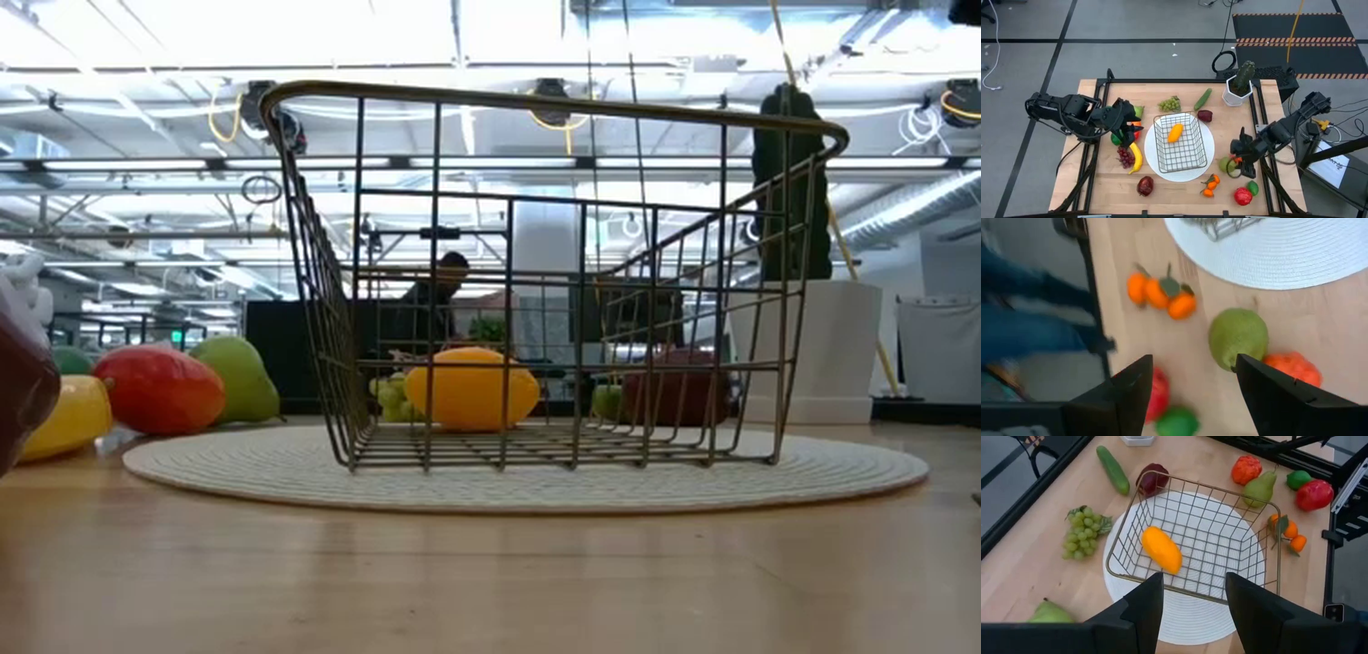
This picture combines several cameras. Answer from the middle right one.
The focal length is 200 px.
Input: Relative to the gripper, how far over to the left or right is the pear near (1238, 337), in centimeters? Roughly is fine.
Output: right by 6
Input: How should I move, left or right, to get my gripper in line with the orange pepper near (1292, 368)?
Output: right
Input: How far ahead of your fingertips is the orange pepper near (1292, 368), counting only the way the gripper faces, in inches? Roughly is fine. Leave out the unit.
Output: 4
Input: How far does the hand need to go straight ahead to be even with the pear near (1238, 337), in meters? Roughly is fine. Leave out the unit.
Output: 0.10
